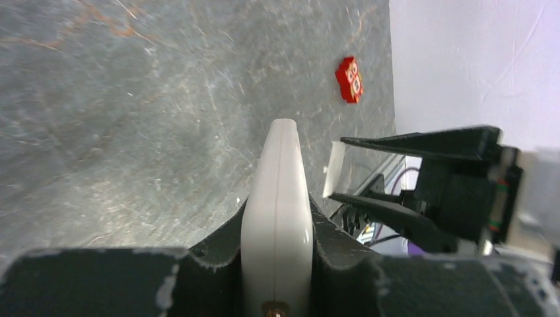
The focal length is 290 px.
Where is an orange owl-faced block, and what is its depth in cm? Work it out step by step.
Location: (349, 76)
Endpoints: (344, 59), (355, 102)
Size in the image = sqrt((355 - 344)**2 + (102 - 59)**2) = 44 px
True size ~ 7.5 cm
Depth = focal length * true size / size in the image = 290 * 7.5 / 44 = 49.4 cm
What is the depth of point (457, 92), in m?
0.681
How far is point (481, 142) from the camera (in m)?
0.174
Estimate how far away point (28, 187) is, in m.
0.169
